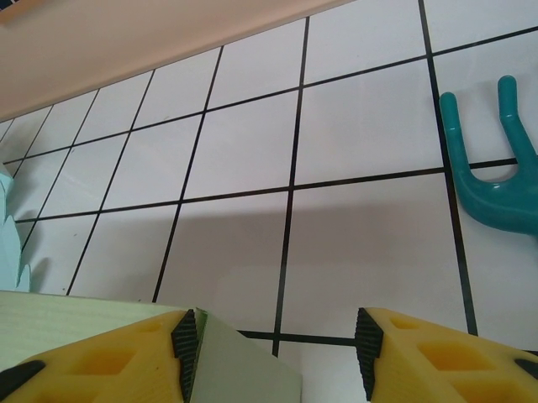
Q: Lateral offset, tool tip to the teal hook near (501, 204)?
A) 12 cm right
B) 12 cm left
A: A)
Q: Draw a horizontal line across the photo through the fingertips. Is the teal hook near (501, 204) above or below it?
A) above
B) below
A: A)
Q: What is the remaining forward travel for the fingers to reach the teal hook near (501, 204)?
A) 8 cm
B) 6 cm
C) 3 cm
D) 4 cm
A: A)
